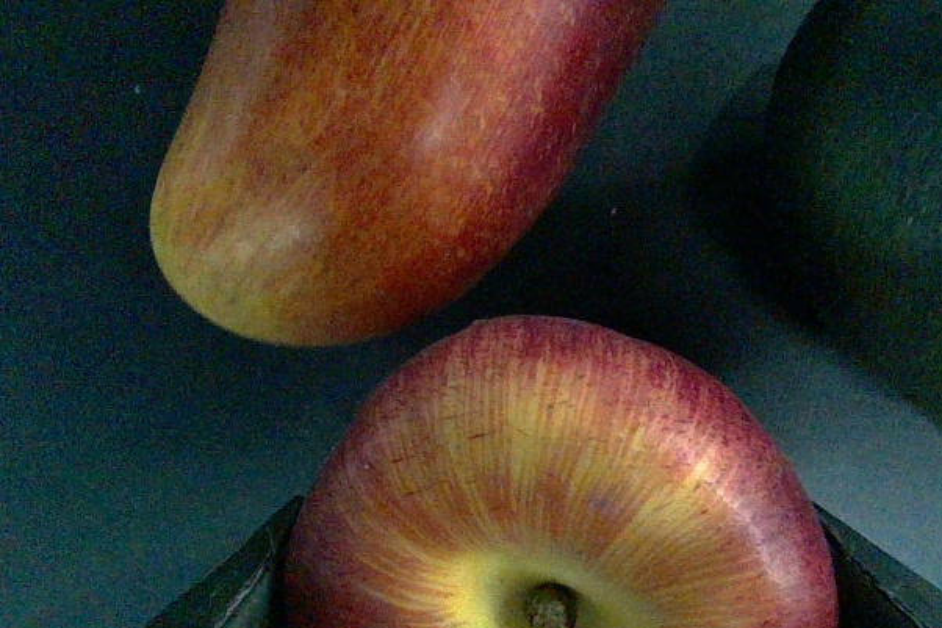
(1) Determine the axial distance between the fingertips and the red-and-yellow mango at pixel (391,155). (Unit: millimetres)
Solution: 10
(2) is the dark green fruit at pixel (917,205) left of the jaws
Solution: no
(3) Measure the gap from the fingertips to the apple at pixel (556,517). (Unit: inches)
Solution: 1.2
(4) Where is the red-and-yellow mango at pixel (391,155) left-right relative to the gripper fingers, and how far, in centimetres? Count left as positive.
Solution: 2.2
